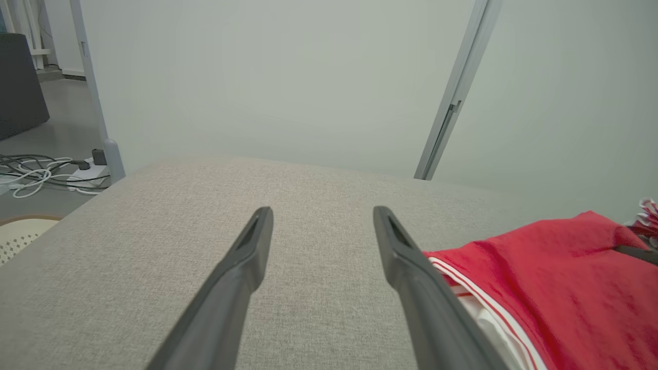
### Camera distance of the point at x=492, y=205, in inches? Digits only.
17.0

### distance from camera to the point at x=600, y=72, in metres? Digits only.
0.657

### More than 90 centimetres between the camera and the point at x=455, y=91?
no

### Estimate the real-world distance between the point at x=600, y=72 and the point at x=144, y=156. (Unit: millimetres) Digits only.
1375

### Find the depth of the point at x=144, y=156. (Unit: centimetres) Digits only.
78.2

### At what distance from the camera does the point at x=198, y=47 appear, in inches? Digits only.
24.7

